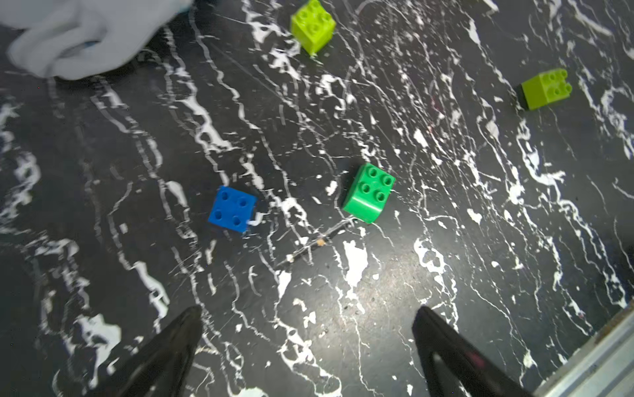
- how far ahead of the gripper tips is the blue brick at column 233, row 209 along its axis
Tell me briefly.
- About 10.6 centimeters along the axis.
- left shift needed to align gripper with the dark green brick at column 369, row 192? True or false?
- False.
- find the forward offset of the dark green brick at column 369, row 192 from the fingertips along the gripper's pointing direction
Tell me briefly.
- 12.4 centimeters ahead.
- Estimate how far the blue brick at column 233, row 209 sits to the left or right of the gripper tips. Answer in a sentence.
- I'd say 6.7 centimeters to the left.
